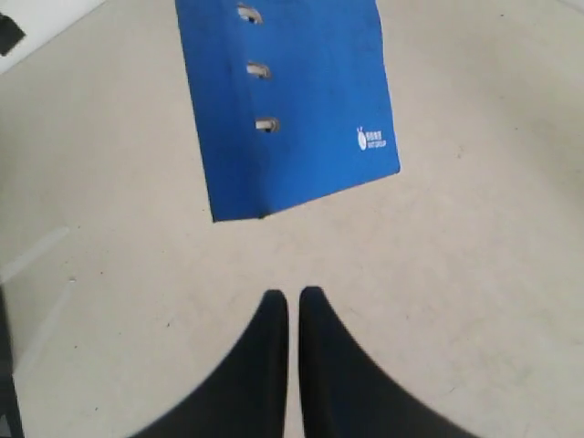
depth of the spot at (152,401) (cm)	42.2
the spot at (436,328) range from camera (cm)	37.7
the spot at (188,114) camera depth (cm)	60.1
